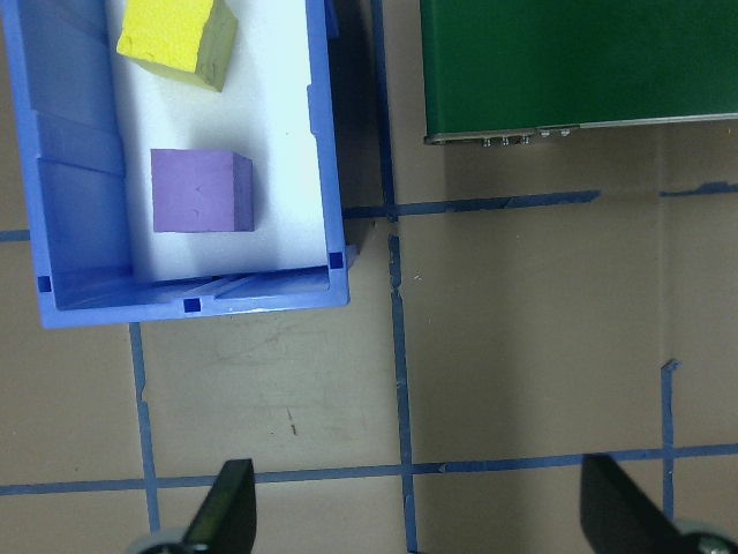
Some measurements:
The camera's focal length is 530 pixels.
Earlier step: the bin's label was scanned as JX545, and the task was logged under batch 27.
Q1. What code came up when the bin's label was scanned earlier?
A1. It was JX545.

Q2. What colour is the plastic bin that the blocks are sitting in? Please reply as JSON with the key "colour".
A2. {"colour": "blue"}

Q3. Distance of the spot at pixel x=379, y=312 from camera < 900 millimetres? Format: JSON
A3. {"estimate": true}

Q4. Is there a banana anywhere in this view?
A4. No, there's no banana.

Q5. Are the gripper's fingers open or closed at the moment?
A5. The gripper is open, with its two fingers spread wide apart.

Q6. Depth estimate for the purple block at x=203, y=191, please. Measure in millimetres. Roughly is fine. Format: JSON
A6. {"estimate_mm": 380}

